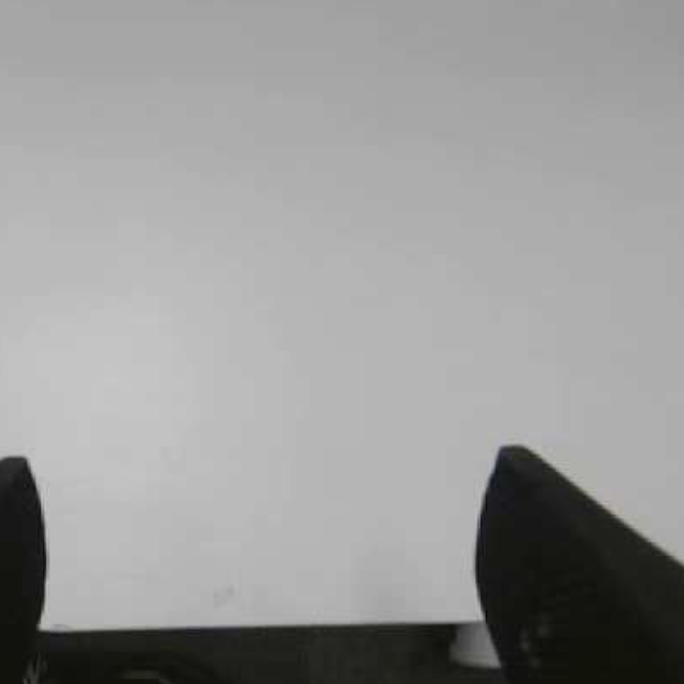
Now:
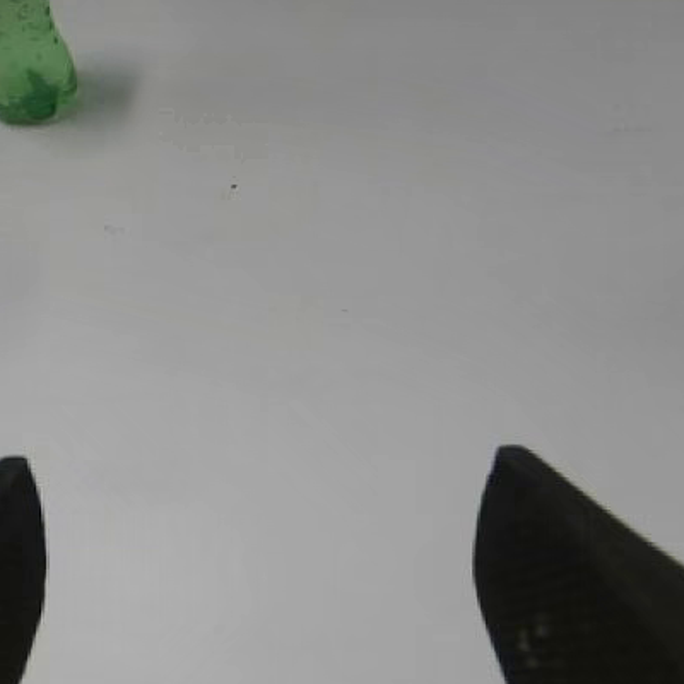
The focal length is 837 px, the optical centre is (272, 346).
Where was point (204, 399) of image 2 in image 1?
[139, 193]
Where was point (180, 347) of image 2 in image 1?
[106, 129]
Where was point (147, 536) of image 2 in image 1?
[90, 356]
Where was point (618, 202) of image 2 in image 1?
out of view
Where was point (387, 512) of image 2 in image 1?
[351, 316]
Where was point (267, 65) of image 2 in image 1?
out of view
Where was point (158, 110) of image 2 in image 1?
out of view
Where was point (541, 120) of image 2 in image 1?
out of view
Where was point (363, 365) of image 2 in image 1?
[322, 142]
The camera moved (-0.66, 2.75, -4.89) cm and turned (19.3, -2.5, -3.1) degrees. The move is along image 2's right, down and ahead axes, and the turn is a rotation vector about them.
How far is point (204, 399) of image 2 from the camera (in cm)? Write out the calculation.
In image 1: (139, 193)
Lens distortion: small
Corrected for the turn = (139, 193) rotated by (-19.3, 2.5, 3.1) degrees = (178, 472)
Disparity in y = 472 - 399 = 73 px
Pixels from centre = 472 - 346 = 126 px
Depth = (focal length * move down - pixels from centre * move ahead) / disparity = (837 * 2.75 - 126 * (-4.89)) / 73 = (2301.75 - (-616.14)) / 73 = 2917.89 / 73 = 40.0 cm
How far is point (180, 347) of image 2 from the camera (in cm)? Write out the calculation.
In image 1: (106, 129)
Lens distortion: small
Corrected for the turn = (106, 129) rotated by (-19.3, 2.5, 3.1) degrees = (152, 409)
Disparity in y = 409 - 347 = 62 px
Pixels from centre = 409 - 346 = 63 px
Depth = (focal length * move down - pixels from centre * move ahead) / disparity = (837 * 2.75 - 63 * (-4.89)) / 62 = (2301.75 - (-308.07)) / 62 = 2609.82 / 62 = 42.1 cm
